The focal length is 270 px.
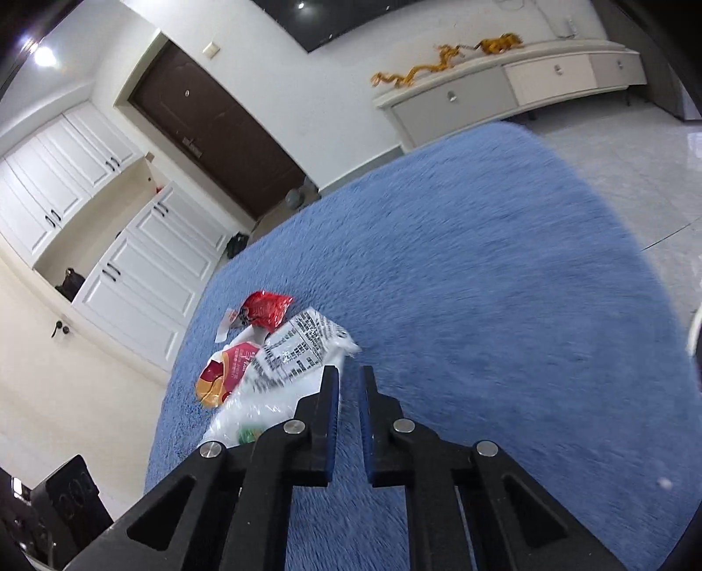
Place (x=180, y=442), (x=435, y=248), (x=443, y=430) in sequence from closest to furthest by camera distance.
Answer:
(x=443, y=430) < (x=435, y=248) < (x=180, y=442)

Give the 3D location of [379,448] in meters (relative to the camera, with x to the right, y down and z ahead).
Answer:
(0.010, 0.043, 0.072)

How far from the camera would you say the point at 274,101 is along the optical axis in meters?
1.132

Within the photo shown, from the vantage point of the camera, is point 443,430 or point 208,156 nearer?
point 443,430

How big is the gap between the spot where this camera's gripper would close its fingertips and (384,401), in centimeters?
3.7

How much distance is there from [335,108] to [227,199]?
1478 mm

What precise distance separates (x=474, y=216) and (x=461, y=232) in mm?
18

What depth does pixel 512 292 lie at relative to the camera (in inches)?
5.24

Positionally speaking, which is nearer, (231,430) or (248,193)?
(231,430)

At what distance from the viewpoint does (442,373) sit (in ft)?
0.446

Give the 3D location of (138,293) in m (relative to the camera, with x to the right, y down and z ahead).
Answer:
(-1.399, -0.084, 1.416)

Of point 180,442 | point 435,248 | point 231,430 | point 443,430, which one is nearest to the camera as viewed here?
point 443,430

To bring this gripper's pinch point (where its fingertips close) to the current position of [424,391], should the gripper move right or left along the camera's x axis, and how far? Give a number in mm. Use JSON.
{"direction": "right", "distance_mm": 41}

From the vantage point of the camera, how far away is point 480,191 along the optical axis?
19.1 cm

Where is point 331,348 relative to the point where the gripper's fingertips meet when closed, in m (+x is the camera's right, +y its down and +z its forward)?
(-0.010, -0.010, 0.034)

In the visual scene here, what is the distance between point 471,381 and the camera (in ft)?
0.404

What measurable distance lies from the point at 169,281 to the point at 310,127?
56.25 inches

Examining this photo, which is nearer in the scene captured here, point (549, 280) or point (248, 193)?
point (549, 280)

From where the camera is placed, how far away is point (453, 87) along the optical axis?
31.47 inches

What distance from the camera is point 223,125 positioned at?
5.580 feet

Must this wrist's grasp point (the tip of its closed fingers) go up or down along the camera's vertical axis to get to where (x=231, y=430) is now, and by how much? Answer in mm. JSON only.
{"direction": "down", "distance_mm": 46}

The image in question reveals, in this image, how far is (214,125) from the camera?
1.689m

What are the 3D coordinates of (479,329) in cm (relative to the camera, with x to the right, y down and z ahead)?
(7.3, 1.3, 13.6)

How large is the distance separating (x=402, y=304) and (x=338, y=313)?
5.7 centimetres

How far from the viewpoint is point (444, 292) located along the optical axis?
164mm

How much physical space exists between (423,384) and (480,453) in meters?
0.076

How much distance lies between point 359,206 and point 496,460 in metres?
0.284
